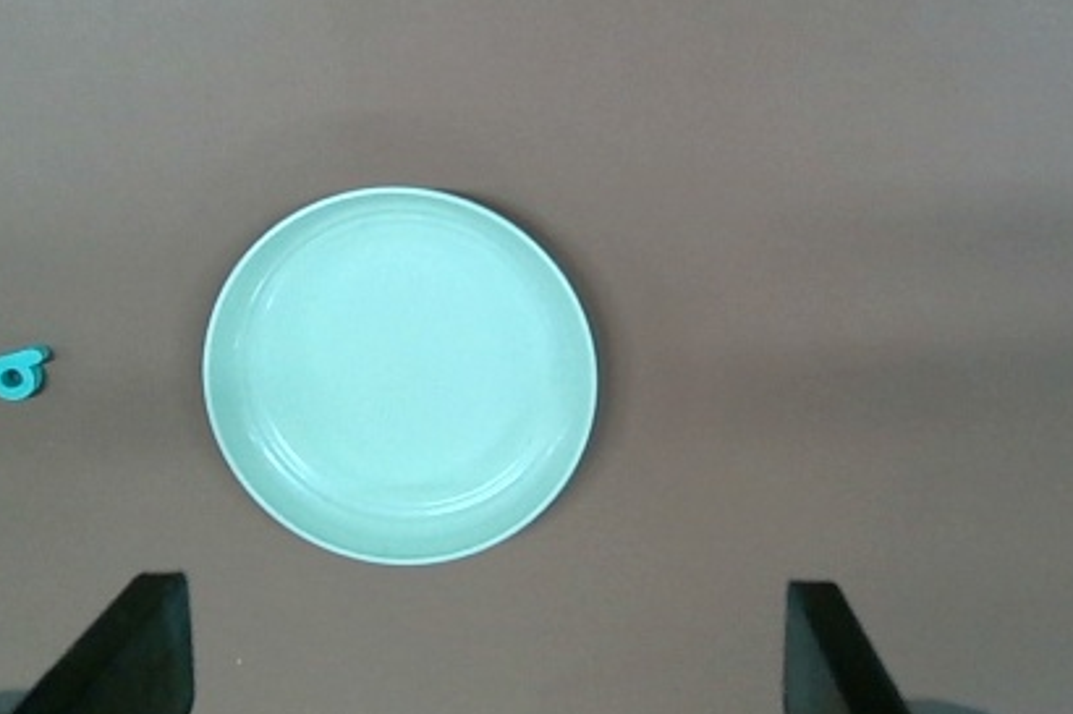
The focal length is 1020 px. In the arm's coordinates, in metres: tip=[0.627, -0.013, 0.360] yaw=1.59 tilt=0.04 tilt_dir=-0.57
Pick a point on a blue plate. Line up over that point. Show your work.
Blue plate: pixel (396, 354)
Where the gripper would land: (552, 245)
Gap right in the picture ≈ -0.082 m
Gap up in the picture ≈ -0.056 m
Picture right, in the arm's axes = (cos(yaw), sin(yaw)) = (cos(1.59), sin(1.59)) = (-0.019, 1.000)
Picture up, in the arm's axes = (-sin(yaw), cos(yaw)) = (-1.000, -0.019)
Move = gap right * picture right + gap up * picture up = -0.082 * (-0.019, 1.000) + (-0.056) * (-1.000, -0.019) = (0.058, -0.081) m
Target = tip + move = (0.627, -0.013) + (0.058, -0.081) = (0.685, -0.094) m
Length of the move = sqrt(0.058^2 + (-0.081)^2) = 0.100 m
Lined up already (within 0.02 m)? 0.100 >= 0.02, so no
